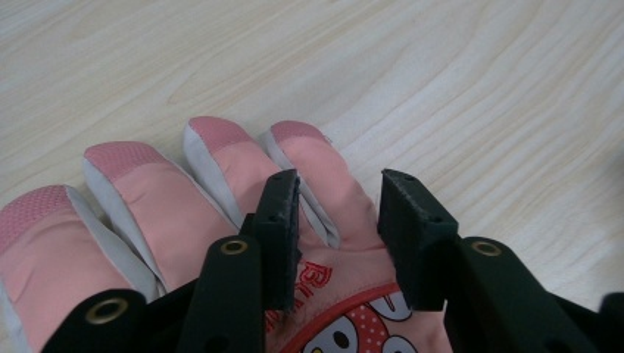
Prompt: Of point 499,28 and point 536,184, is the latter farther from the camera?
Response: No

Prompt: the camera and point 146,262 less than 150 millimetres apart?
Response: Yes

Prompt: Between point 237,255 and point 230,83, how far is it? Tell me briefly.
Response: The 3D distance between point 230,83 and point 237,255 comes to 113 millimetres.

